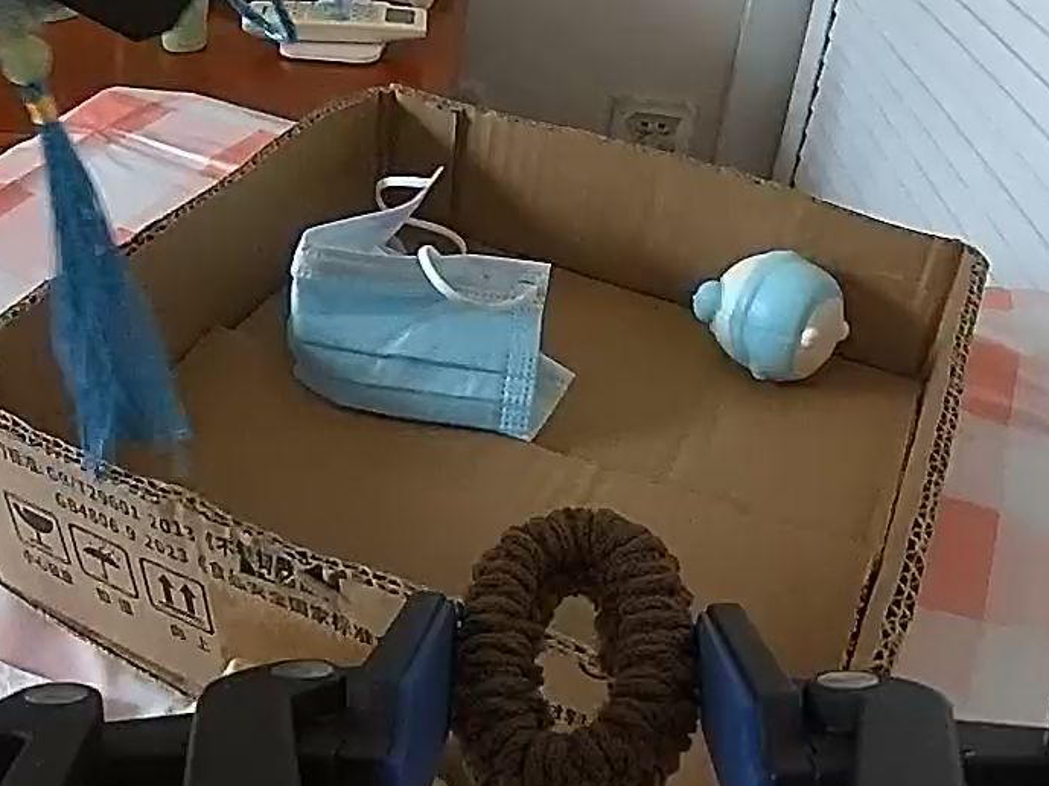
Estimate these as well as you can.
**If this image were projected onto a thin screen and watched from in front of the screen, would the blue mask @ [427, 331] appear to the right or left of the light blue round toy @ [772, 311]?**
Left.

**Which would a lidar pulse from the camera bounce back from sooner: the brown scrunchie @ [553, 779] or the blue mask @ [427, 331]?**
The brown scrunchie.

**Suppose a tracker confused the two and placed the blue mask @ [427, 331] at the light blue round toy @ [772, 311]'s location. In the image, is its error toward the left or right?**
Right.

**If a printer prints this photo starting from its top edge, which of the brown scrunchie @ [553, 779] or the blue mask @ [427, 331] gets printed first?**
The blue mask.

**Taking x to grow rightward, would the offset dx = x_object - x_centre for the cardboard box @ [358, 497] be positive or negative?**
Negative.

